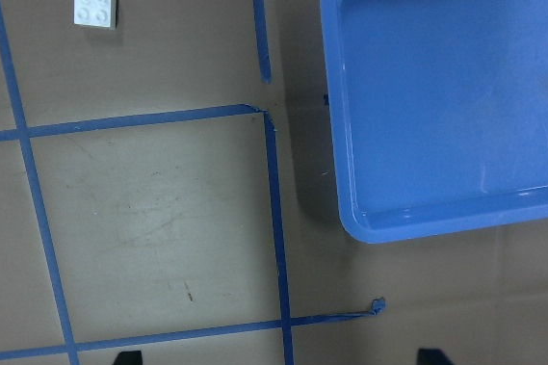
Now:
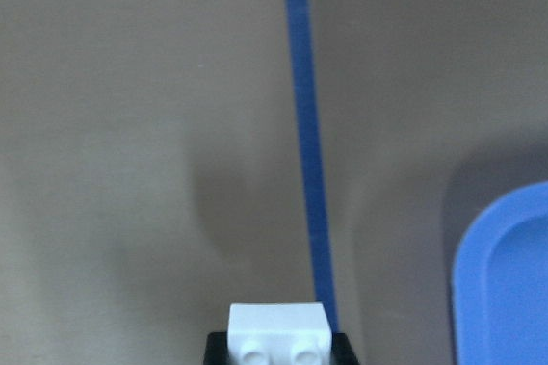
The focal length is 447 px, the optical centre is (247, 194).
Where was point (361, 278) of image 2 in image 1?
[298, 23]
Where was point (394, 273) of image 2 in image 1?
[315, 21]
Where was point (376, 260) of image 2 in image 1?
[306, 13]
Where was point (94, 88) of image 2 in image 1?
out of view
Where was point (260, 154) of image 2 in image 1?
out of view
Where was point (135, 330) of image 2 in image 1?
[174, 46]
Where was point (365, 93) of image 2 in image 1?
out of view
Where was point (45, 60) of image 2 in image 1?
out of view
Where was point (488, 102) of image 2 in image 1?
out of view
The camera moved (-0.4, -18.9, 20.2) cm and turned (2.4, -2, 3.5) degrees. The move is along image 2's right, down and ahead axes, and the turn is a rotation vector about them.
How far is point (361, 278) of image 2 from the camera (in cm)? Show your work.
Same point in image 1: (298, 23)
Lens distortion: small
Corrected for the turn = (298, 23) rotated by (-2.4, 2, -3.5) degrees = (303, 40)
Shift in y = 40 - 278 = -238 px
Pixels from centre = 40 - 194 = -154 px
Depth = (focal length * move down - pixels from centre * move ahead) / shift = (447 * (-18.9) - (-154) * 20.2) / (-238) = (-8448.3 - (-3110.8)) / (-238) = -5337.5 / (-238) = 22.4 cm
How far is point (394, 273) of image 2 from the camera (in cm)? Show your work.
Same point in image 1: (315, 21)
Lens distortion: small
Corrected for the turn = (315, 21) rotated by (-2.4, 2, -3.5) degrees = (320, 37)
Shift in y = 37 - 273 = -236 px
Pixels from centre = 37 - 194 = -157 px
Depth = (focal length * move down - pixels from centre * move ahead) / shift = (447 * (-18.9) - (-157) * 20.2) / (-236) = (-8448.3 - (-3171.4)) / (-236) = -5276.9 / (-236) = 22.4 cm
